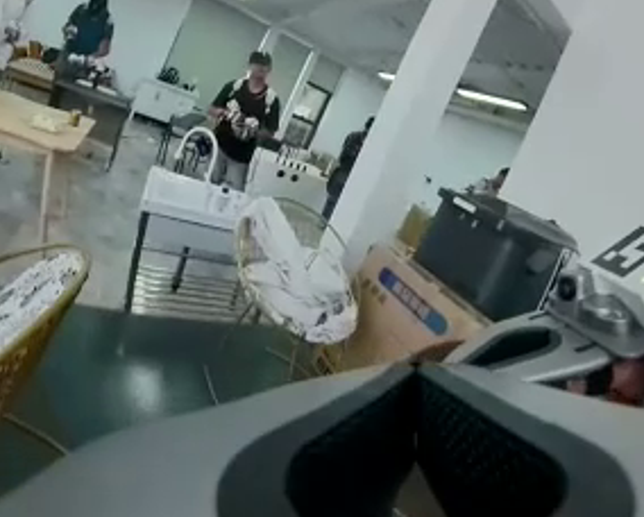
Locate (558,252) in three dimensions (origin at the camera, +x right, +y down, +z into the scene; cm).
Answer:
(92.8, 0.7, 115.1)

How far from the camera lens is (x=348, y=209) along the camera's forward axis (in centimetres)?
173.1

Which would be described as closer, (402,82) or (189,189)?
(402,82)

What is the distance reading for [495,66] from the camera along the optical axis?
10.906 feet

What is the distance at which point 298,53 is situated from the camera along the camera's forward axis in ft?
16.092

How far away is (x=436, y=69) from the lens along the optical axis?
1.366 meters

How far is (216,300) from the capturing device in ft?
6.983

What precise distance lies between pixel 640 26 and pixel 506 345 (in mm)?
2341

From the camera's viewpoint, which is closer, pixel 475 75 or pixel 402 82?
pixel 402 82

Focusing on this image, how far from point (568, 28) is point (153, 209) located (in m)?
2.632

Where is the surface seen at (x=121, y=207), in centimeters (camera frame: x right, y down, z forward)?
(-175.5, -38.5, 291.2)

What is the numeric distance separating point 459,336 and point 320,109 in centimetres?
476.0

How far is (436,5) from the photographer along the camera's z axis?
1363 millimetres

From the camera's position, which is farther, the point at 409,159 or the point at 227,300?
the point at 227,300

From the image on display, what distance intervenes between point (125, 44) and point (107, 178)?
3.202 metres

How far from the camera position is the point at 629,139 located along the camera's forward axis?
1.254 m

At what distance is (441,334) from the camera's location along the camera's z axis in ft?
3.683

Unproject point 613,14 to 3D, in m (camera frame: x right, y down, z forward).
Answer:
(1.723, -1.478, 1.252)

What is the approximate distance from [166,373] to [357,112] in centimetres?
445.5

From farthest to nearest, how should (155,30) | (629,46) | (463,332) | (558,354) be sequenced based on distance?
(155,30), (629,46), (463,332), (558,354)

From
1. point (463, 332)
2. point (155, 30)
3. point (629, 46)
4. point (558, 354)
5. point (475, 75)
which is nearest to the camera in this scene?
point (558, 354)

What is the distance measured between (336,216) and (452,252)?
698 millimetres

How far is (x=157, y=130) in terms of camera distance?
5595mm
